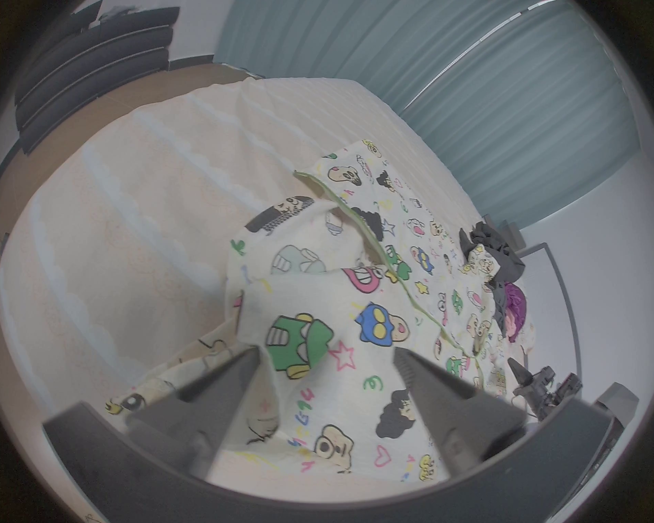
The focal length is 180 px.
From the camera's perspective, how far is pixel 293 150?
0.201 metres

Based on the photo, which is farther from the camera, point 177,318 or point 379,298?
point 379,298

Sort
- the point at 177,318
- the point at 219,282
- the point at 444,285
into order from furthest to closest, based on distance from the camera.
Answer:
the point at 444,285
the point at 219,282
the point at 177,318

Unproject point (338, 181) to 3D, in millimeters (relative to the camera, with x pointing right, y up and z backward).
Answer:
(13, 93, -197)

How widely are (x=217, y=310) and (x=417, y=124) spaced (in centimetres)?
155.6

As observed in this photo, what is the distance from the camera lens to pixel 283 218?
14.5 cm

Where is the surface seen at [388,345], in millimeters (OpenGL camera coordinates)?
(55, -75, -146)

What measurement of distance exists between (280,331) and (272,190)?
126 mm

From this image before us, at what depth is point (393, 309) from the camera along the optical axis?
0.543 feet

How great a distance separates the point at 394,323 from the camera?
16.0 cm

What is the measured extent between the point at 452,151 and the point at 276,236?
5.259 ft

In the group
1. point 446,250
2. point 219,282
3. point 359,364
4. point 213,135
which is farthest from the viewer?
point 446,250

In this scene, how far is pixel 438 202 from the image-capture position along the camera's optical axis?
1.447 feet

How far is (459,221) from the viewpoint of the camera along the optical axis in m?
0.511

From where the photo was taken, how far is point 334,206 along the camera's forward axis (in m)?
0.176

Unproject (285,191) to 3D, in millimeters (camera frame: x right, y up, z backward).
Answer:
(-41, 69, -166)

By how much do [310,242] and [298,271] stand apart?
3.2 cm

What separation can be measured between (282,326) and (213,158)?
0.165 metres

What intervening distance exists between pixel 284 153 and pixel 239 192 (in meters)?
0.090

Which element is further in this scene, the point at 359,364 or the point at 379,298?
the point at 379,298

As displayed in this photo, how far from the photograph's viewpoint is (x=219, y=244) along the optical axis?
0.114 metres

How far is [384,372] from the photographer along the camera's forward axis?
133 millimetres
